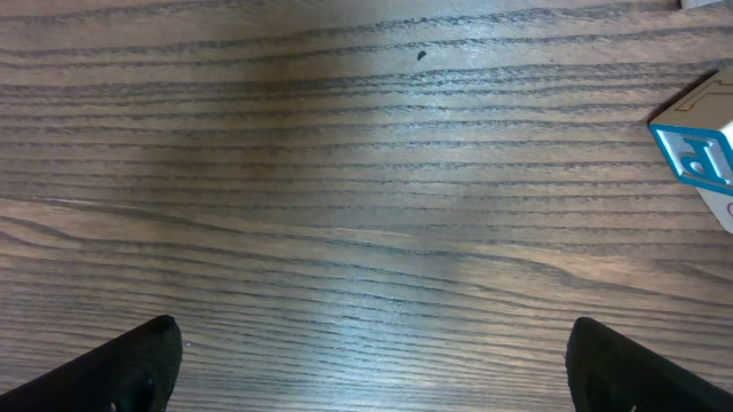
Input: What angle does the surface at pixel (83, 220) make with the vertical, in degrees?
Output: 90
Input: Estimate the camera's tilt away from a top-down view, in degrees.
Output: 17
